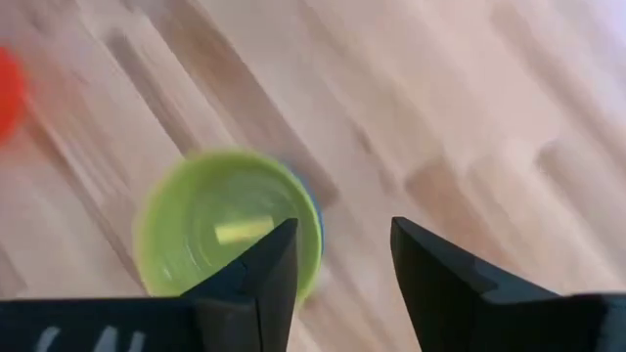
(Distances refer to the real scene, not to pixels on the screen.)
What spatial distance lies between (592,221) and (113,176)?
1.296 ft

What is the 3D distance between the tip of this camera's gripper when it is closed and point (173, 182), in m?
0.146

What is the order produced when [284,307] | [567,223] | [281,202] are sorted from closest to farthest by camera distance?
[284,307] < [281,202] < [567,223]

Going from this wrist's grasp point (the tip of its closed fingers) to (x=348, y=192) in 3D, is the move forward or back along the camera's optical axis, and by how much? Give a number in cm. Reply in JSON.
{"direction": "forward", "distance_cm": 14.9}

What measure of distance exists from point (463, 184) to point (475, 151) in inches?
1.11

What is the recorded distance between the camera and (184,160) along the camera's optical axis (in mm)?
268

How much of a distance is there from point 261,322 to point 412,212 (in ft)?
0.695

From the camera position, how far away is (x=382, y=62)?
0.257 meters

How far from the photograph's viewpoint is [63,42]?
0.283 m

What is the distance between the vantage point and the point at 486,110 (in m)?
0.251

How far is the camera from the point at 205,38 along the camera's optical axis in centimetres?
27.0

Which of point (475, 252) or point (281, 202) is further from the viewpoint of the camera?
point (475, 252)

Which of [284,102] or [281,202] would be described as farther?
[284,102]

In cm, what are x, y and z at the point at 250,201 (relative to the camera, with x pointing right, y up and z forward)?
(-4.9, -1.8, 22.9)

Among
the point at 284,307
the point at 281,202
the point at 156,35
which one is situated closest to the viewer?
the point at 284,307

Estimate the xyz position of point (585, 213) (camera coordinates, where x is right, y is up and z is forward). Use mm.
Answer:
(209, -29, 246)

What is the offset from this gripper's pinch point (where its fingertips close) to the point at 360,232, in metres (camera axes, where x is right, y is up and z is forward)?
(0.023, -0.027, 0.148)

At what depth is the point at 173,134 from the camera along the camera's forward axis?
0.888 feet

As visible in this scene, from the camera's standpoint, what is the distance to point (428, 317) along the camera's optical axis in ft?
0.257

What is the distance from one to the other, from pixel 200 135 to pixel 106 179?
3.70 inches

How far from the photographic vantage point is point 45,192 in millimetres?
282

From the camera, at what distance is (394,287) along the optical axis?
10.04 inches

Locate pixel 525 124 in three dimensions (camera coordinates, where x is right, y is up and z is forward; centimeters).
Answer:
(16.3, 4.1, 24.9)

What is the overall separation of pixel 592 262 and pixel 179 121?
35.3 cm

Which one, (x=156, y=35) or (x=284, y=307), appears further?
(x=156, y=35)

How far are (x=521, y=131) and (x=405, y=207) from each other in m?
0.109

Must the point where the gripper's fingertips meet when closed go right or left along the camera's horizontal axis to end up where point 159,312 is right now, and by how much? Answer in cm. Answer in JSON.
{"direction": "left", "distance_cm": 2.8}
